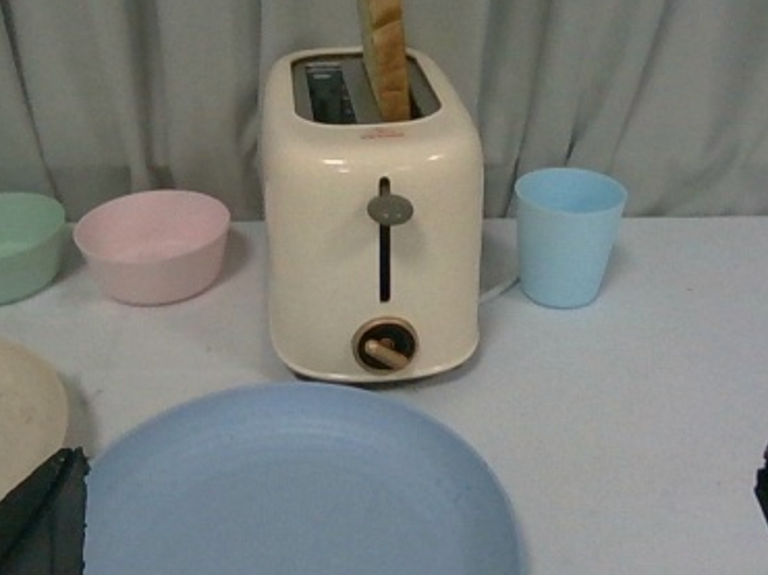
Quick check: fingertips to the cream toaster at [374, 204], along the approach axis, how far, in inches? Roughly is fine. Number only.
13
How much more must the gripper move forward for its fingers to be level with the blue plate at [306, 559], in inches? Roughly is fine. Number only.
8
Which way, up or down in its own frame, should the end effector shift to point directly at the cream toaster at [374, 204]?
down
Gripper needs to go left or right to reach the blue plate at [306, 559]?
left
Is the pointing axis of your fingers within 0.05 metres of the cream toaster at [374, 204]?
No.
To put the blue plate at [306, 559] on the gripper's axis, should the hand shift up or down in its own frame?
down
